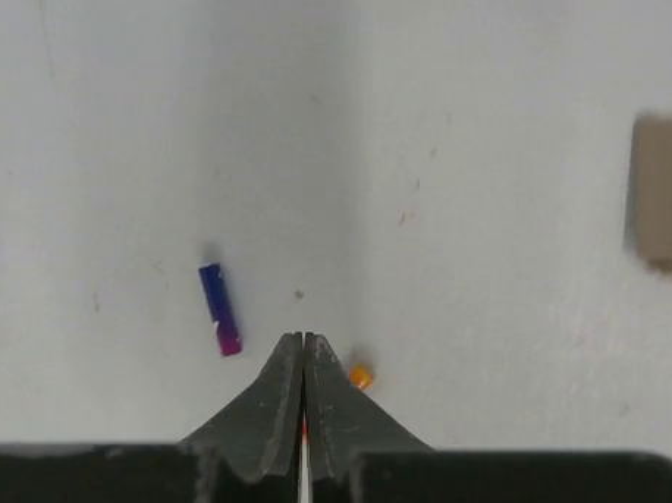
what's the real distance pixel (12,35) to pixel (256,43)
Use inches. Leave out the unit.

5.0

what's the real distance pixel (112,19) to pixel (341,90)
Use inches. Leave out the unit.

4.6

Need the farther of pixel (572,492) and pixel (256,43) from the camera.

pixel (256,43)

